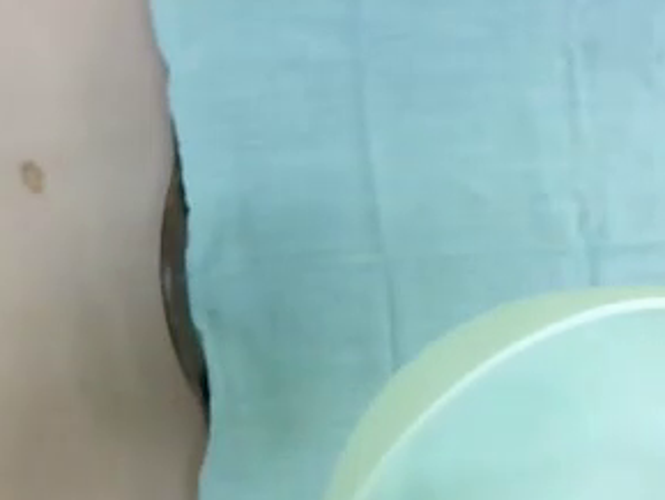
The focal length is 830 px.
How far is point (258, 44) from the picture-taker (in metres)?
0.39

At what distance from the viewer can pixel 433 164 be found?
41.0 cm

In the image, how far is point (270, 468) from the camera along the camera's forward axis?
15.94 inches

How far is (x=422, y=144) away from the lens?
1.346ft

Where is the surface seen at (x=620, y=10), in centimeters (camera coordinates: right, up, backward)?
(15.8, 13.0, -42.6)

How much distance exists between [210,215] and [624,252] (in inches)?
8.42

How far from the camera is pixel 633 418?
6.77 inches

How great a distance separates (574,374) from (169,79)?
270mm

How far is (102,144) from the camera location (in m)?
0.39

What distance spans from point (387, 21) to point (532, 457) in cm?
28.2

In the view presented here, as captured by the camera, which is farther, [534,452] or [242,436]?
[242,436]

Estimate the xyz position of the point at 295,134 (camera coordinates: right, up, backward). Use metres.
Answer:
(-0.017, 0.055, -0.399)

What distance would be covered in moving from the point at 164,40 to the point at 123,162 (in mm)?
62

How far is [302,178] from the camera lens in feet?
1.31

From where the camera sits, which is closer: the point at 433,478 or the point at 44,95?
the point at 433,478

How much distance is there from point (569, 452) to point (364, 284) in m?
0.23

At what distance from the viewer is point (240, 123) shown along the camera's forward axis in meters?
0.39

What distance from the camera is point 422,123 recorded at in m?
0.41

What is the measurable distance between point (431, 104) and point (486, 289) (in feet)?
0.31

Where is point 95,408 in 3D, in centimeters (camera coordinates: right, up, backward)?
(-11.6, -7.8, -39.6)

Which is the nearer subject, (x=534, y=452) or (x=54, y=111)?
(x=534, y=452)
